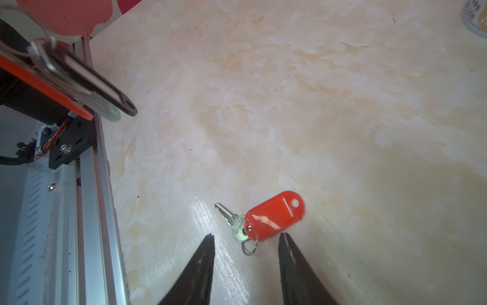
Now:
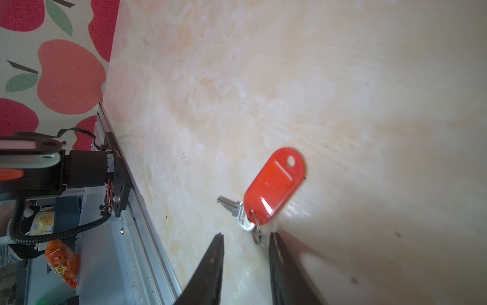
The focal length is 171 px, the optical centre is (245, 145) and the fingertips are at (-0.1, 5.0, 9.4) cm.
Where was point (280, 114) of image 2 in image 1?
[297, 167]
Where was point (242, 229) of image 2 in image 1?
[233, 238]
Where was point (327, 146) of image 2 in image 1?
[323, 205]
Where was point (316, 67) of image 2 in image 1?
[332, 154]
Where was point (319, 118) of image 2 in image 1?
[323, 185]
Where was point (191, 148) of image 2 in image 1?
[202, 149]
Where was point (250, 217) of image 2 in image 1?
[246, 231]
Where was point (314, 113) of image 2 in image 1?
[320, 180]
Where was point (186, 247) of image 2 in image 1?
[154, 235]
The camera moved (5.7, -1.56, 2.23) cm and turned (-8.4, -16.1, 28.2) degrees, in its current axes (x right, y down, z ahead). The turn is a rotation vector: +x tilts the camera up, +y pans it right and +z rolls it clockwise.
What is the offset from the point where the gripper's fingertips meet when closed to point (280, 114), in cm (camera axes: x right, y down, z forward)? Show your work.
Match in image 1: (297, 167)
Lens distortion: small
Corrected for the turn = (297, 167) rotated by (8.4, 16.1, -28.2) degrees = (353, 100)
Parallax in x = 353 - 280 = 73 px
Pixels from centre = 353 - 245 = 108 px
Depth = (focal length * move right - pixels from centre * move ahead) / parallax = (171 * 5.7 - 108 * 2.23) / 73 = (974.7 - 240.84) / 73 = 733.86 / 73 = 10.1 cm
Right of the camera = (x - centre x) * depth / focal length = (280 - 245) * 10.1 / 171 = 2.1 cm
Down from the camera = (y - centre y) * depth / focal length = (114 - 145) * 10.1 / 171 = -1.8 cm
Offset = (right, down, depth) - fingertips = (2.1, -1.8, 10.1) - (-0.1, 5.0, 9.4) = (2.2, -6.8, 0.7) cm
Between the fingers? no
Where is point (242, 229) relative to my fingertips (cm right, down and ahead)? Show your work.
Match in image 1: (233, 238)
Lens distortion: small
Corrected for the turn = (233, 238) rotated by (8.4, 16.1, -28.2) degrees = (318, 196)
Parallax in x = 318 - 242 = 76 px
Pixels from centre = 318 - 245 = 73 px
Depth = (focal length * move right - pixels from centre * move ahead) / parallax = (171 * 5.7 - 73 * 2.23) / 76 = (974.7 - 162.79) / 76 = 811.91 / 76 = 10.7 cm
Right of the camera ~ -0.2 cm
Down from the camera ~ 5.0 cm
Offset = (right, down, depth) - fingertips = (-0.2, 5.0, 10.7) - (-0.1, 5.0, 9.4) = (-0.1, 0.0, 1.3) cm
Between the fingers? maybe
